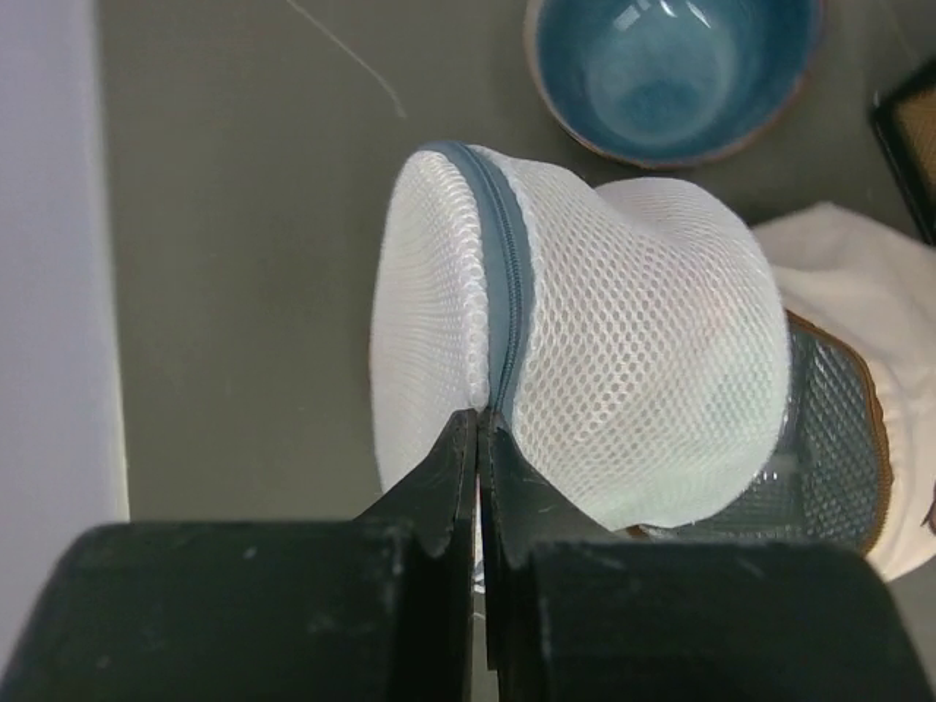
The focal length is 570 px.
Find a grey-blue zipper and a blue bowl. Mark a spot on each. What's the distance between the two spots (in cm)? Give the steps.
Grey-blue zipper: pixel (508, 271), depth ≈ 14.8 cm
Blue bowl: pixel (661, 84), depth ≈ 33.3 cm
Difference across the image ≈ 17.0 cm
Depth difference = 33.3 − 14.8 = 18.5 cm
Distance = √(difference across the image² + depth difference²) = √(17.0² + 18.5²) = 25.1 cm
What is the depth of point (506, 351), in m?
0.144
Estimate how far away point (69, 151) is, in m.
0.422
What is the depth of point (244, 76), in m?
0.396
